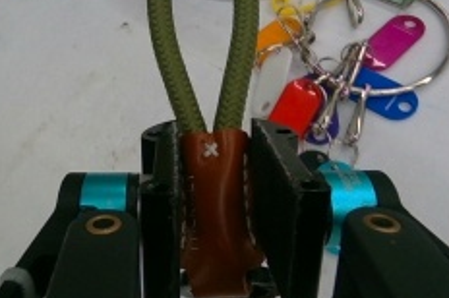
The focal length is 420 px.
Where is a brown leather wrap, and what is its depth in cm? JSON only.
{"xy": [219, 254], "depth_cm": 9.8}
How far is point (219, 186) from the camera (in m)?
0.101
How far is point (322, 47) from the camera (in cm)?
26.4
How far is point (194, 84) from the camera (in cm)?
28.0
